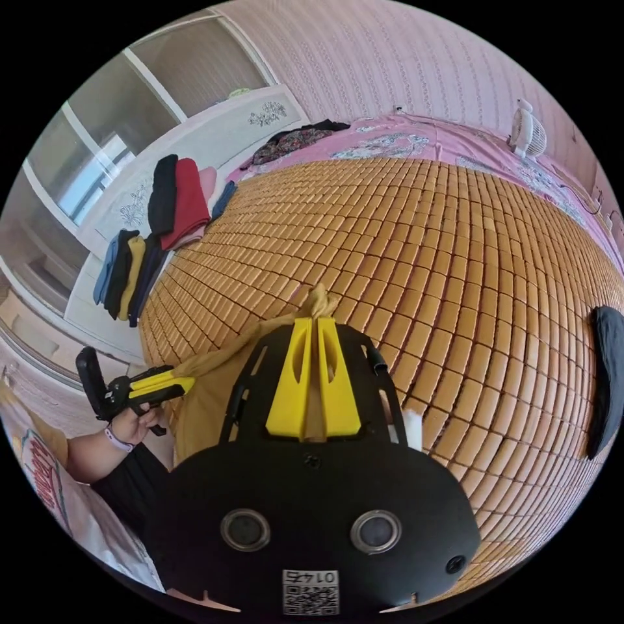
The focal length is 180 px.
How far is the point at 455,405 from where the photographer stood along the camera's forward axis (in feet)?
0.459

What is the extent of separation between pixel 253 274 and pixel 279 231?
0.409 feet

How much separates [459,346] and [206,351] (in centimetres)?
39.2

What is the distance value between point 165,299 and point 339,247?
572 millimetres

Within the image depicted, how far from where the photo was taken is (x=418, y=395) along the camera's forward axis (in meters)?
0.162

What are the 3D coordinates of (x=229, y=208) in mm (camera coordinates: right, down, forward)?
(-340, -442, 616)

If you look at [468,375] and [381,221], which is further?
[381,221]

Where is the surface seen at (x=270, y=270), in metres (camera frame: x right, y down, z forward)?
(-0.083, -0.091, 0.337)

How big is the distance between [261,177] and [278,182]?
0.794 feet

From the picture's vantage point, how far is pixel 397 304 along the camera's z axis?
8.70 inches

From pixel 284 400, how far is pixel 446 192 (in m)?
0.463

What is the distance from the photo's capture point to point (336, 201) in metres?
0.368

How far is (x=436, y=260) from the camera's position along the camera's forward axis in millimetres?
224

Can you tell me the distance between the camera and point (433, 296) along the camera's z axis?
0.673 feet

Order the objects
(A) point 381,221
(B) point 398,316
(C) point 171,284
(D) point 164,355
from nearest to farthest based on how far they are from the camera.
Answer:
1. (B) point 398,316
2. (A) point 381,221
3. (D) point 164,355
4. (C) point 171,284

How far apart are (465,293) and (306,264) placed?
0.819ft

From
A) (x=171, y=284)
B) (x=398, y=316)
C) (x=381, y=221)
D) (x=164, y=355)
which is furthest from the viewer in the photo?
(x=171, y=284)

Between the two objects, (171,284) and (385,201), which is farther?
(171,284)

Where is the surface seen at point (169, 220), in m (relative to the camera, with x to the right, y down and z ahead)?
(-0.557, -0.373, 0.512)

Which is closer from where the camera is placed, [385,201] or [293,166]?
[385,201]

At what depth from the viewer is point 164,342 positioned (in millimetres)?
380

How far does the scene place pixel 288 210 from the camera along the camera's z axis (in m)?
0.420

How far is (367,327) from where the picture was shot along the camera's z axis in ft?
0.725
